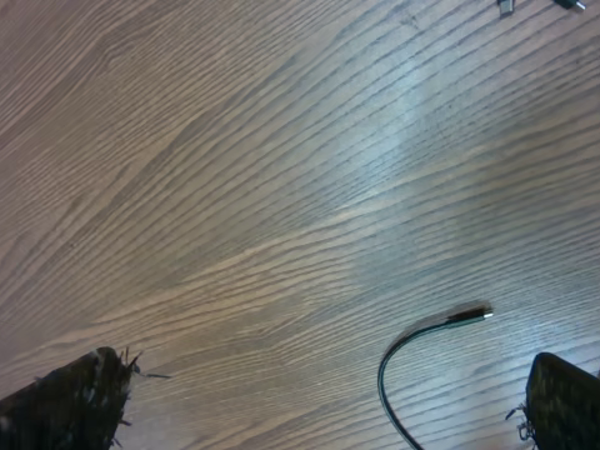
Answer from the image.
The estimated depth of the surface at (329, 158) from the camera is 31.8 cm.
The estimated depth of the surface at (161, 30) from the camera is 34.1 cm.
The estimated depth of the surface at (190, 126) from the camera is 35.6 cm.
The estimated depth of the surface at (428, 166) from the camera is 29.3 cm.
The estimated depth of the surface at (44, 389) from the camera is 7.5 cm.
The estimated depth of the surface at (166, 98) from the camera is 35.6 cm.
